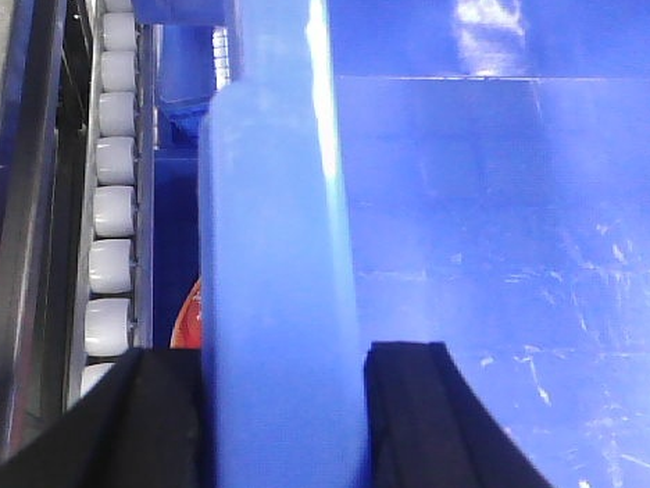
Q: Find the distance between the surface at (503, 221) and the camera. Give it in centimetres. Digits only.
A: 30.5
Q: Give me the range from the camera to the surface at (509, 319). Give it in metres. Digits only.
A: 0.291
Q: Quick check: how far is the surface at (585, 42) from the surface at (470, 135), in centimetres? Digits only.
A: 6.2
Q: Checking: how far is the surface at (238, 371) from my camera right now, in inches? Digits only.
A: 3.5
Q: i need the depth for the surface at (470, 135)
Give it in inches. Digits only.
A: 12.3
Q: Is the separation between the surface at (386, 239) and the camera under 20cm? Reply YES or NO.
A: NO
